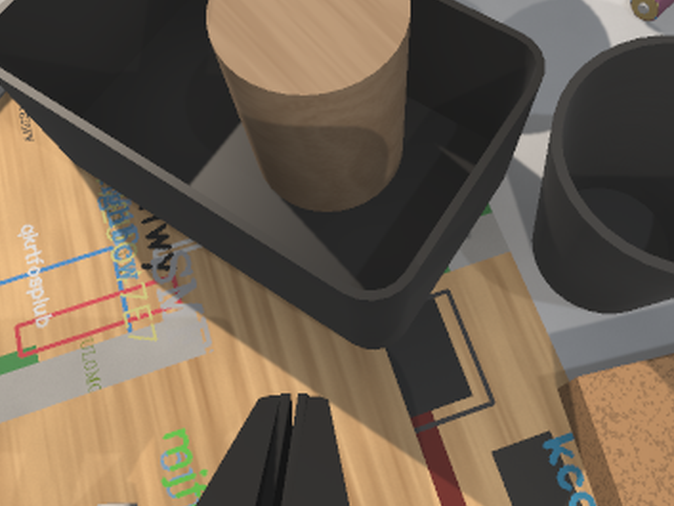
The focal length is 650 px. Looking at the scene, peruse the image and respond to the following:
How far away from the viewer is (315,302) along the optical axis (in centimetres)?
21.4

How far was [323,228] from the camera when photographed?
25.4cm

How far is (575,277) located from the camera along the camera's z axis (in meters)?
0.210

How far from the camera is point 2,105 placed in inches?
11.29

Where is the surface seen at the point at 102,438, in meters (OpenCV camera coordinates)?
(-0.083, 0.066, 0.235)

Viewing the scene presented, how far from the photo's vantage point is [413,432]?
22.8cm

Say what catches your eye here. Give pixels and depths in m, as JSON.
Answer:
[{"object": "cylinder", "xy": [315, 63], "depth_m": 0.184}, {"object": "bin", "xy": [178, 109], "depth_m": 0.277}]

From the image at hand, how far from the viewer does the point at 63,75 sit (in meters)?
0.258

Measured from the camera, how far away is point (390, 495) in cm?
22.1

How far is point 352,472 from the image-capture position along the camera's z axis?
0.738 ft

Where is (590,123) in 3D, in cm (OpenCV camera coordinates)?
(8.4, -4.3, 21.1)
